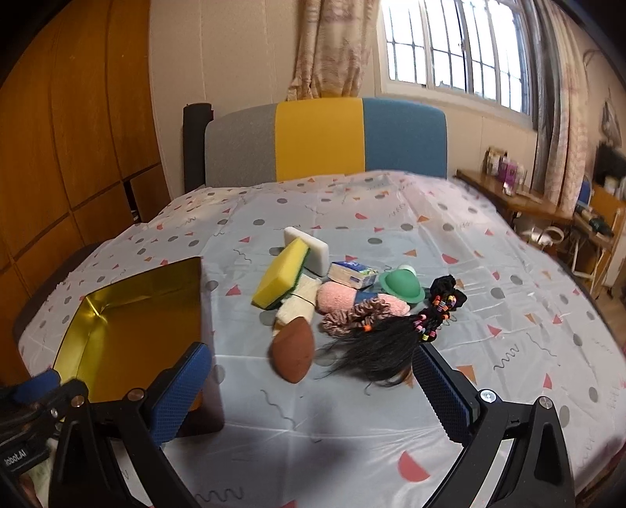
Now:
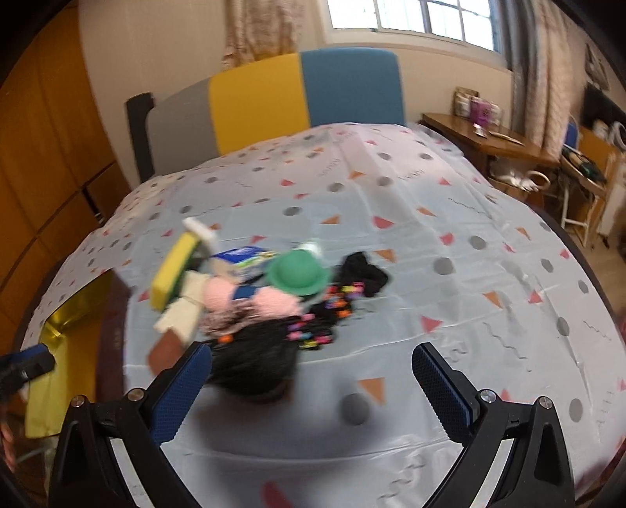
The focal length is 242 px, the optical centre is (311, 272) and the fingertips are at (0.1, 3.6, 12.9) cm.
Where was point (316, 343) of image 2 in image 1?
[428, 337]
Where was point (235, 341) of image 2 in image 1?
[372, 331]
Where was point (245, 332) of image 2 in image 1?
[378, 325]
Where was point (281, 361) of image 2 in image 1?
[407, 349]
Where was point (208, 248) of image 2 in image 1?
[319, 256]
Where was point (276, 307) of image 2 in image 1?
[398, 308]
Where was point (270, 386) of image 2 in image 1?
[395, 371]
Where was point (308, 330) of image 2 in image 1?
[424, 326]
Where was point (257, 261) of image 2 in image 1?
[369, 273]
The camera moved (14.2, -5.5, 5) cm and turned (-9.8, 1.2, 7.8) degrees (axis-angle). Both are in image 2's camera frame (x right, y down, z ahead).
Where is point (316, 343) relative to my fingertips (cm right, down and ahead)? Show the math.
Match in image 1: (428, 337)
Lens distortion: too large to triangulate
Depth by eye ~ 23.1 cm
Right of the camera = (x - centre x) * depth / focal length = (316 - 311) * 23.1 / 242 = 0.5 cm
Down from the camera = (y - centre y) * depth / focal length = (343 - 272) * 23.1 / 242 = 6.8 cm
Offset = (right, down, depth) - fingertips = (0.5, 6.8, 23.1) - (0.1, 3.6, 12.9) = (0.4, 3.2, 10.2) cm
Between the fingers? no
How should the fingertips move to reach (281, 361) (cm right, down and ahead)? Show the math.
Match in image 1: (407, 349)
Lens distortion: too large to triangulate
Depth by eye ~ 20.7 cm
Right of the camera ~ -2.7 cm
Down from the camera ~ 8.0 cm
Offset = (right, down, depth) - fingertips = (-2.7, 8.0, 20.7) - (0.1, 3.6, 12.9) = (-2.8, 4.4, 7.8) cm
Between the fingers? no
